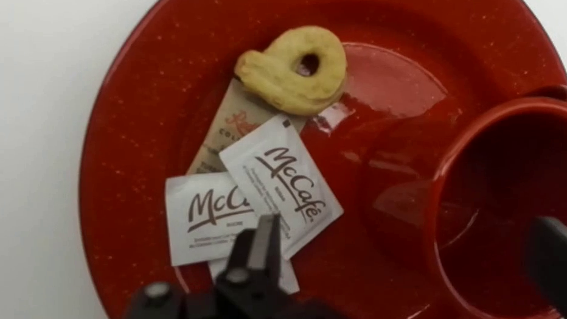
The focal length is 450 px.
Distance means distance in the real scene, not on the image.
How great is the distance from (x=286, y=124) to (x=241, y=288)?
0.131m

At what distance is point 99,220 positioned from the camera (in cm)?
20.4

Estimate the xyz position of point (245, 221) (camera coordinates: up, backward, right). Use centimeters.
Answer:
(-3.2, -22.8, -1.9)

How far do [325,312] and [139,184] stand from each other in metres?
0.140

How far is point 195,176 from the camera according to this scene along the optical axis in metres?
0.223

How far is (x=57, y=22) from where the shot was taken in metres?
0.214

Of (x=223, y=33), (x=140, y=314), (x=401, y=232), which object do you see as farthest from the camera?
(x=223, y=33)

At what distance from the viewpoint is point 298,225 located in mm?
232

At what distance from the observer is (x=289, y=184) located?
23.1 centimetres

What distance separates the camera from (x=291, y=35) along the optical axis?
217 mm

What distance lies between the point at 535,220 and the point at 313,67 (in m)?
0.126

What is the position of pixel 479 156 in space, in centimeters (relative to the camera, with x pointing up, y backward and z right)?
(0.2, -24.0, 10.8)

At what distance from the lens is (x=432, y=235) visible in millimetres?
159

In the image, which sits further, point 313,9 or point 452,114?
point 452,114

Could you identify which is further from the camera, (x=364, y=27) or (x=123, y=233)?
(x=364, y=27)

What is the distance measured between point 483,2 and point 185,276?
205 millimetres

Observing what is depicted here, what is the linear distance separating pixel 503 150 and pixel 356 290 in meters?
0.110

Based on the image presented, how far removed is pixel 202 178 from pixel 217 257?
1.60 inches

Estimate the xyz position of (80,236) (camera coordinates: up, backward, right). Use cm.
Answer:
(-3.8, -22.3, -9.8)

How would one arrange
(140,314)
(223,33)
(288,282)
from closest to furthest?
1. (140,314)
2. (223,33)
3. (288,282)

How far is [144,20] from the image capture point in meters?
0.202

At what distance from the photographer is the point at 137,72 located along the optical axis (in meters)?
0.204

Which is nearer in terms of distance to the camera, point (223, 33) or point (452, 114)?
point (223, 33)
